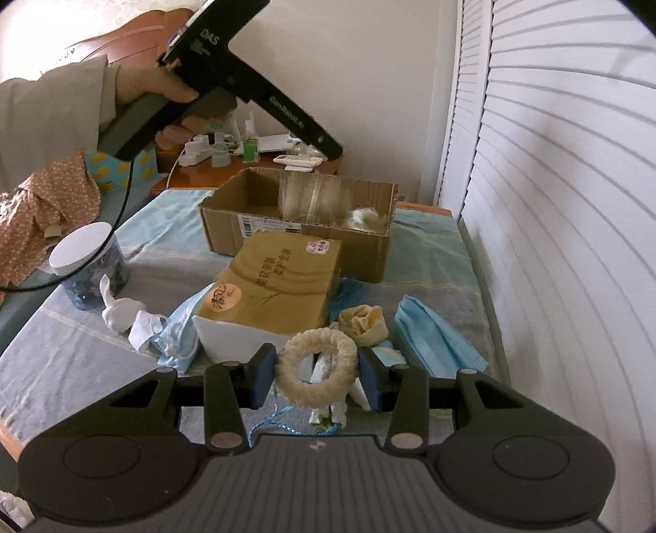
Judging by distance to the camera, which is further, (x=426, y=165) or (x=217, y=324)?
(x=426, y=165)

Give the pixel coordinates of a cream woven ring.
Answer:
[316,369]

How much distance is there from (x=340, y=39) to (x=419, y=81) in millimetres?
279

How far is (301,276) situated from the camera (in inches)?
9.90

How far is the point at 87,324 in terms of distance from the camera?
0.918ft

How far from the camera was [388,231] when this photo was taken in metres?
0.301

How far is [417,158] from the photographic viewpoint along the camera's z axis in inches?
36.53

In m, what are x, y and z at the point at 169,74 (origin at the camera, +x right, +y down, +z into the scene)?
(-0.105, -0.144, 0.156)

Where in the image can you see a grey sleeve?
(49, 115)

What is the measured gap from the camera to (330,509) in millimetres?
37

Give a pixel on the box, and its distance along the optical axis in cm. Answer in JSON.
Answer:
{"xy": [295, 242], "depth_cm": 28.9}

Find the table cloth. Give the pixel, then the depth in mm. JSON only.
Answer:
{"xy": [74, 353], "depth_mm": 247}

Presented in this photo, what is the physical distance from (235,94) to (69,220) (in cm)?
77.7

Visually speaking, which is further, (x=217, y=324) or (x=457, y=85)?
(x=457, y=85)

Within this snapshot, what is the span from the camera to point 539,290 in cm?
21.9

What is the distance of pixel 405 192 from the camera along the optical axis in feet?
3.340

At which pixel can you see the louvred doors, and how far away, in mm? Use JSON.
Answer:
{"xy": [554, 205], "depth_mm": 201}

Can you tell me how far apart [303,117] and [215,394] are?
197 millimetres

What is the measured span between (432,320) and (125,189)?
37.03 inches

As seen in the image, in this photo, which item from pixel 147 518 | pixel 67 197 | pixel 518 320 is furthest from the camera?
pixel 67 197

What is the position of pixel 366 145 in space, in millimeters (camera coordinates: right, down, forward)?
(152, -455, 937)

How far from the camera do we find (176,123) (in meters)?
0.193
